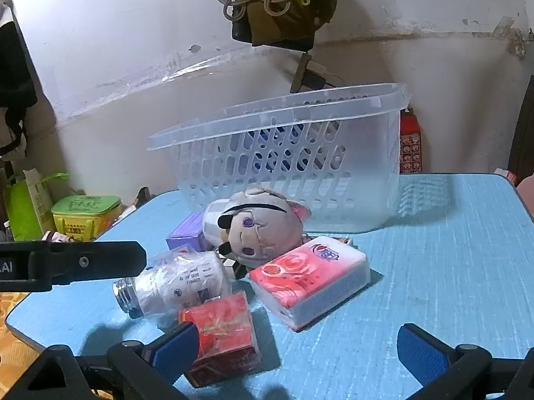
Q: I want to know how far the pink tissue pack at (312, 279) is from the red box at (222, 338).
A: The pink tissue pack at (312, 279) and the red box at (222, 338) are 0.072 m apart.
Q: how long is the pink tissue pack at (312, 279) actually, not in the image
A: The estimated length of the pink tissue pack at (312, 279) is 0.080 m.
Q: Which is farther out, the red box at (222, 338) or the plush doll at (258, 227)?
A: Seen from the camera, of the red box at (222, 338) and the plush doll at (258, 227) the further one is the plush doll.
